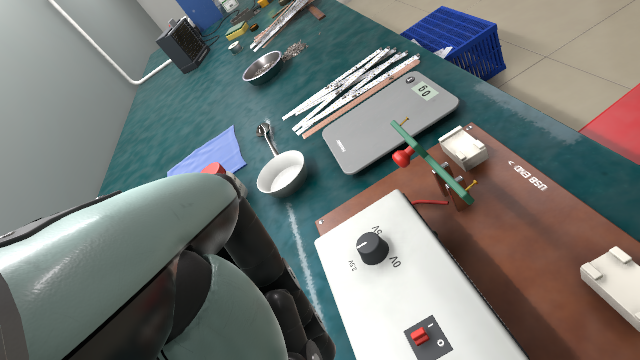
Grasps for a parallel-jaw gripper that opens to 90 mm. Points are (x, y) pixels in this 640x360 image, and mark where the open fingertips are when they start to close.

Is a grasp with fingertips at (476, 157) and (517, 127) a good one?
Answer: No

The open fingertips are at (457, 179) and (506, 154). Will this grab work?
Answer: No

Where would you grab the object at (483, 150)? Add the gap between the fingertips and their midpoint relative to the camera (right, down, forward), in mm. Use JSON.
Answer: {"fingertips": [[445, 163], [482, 139]], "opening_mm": 59, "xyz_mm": [201, -39, 516]}

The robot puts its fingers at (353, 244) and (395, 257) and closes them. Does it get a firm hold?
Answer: Yes

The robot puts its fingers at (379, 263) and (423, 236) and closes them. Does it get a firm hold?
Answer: No

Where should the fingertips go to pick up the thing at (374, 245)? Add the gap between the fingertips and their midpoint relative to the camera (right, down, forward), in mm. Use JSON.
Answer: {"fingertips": [[354, 265], [393, 235]], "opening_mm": 51, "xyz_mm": [56, 73, 382]}

